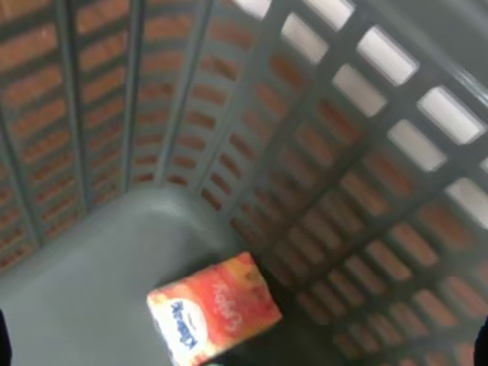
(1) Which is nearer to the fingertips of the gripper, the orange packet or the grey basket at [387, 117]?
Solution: the grey basket
